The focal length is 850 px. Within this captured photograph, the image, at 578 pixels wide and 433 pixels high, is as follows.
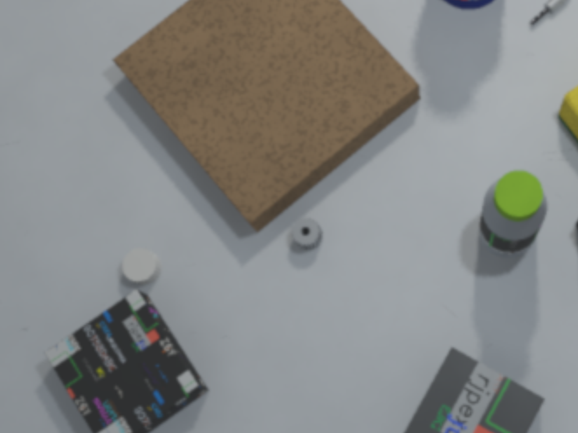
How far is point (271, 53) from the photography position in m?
0.65

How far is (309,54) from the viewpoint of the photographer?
0.64 metres

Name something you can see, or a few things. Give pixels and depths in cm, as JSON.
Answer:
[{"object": "bottle", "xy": [512, 213], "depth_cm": 51.6}, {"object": "box", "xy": [467, 430], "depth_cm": 55.4}]

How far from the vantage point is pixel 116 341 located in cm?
61.4

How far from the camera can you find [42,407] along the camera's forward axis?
0.64 metres

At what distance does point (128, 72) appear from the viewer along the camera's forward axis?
2.172ft

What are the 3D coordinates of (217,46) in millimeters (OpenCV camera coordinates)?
(-52, -127, 655)

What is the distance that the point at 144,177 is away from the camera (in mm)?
670

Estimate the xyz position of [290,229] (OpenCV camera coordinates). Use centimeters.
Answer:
(0.2, 1.0, 63.9)

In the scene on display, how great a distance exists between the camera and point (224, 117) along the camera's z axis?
63.9 centimetres

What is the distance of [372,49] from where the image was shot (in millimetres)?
633
